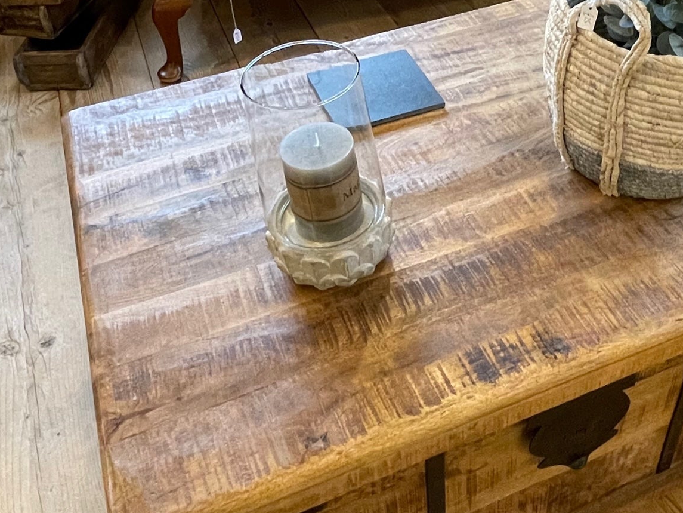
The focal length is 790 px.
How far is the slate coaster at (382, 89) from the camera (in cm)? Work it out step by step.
Edges: (326, 110), (432, 83)
Physical size: about 14.7 cm
Size in pixels = sqrt((432 - 326)^2 + (110 - 83)^2) = 109 px
Distance from the camera = focal length * physical size / size in pixels = 790 * 14.7 / 109 = 106.5 cm
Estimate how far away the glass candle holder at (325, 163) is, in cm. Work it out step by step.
Edges: (298, 41), (339, 287)
Physical size: about 25.0 cm
Size in pixels = sqrt((339 - 298)^2 + (287 - 41)^2) = 249 px
Distance from the camera = focal length * physical size / size in pixels = 790 * 25.0 / 249 = 79.3 cm
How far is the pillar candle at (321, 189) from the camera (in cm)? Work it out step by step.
Edges: (310, 123), (336, 241)
Physical size: about 11.8 cm
Size in pixels = sqrt((336 - 310)^2 + (241 - 123)^2) = 121 px
Distance from the camera = focal length * physical size / size in pixels = 790 * 11.8 / 121 = 77.0 cm
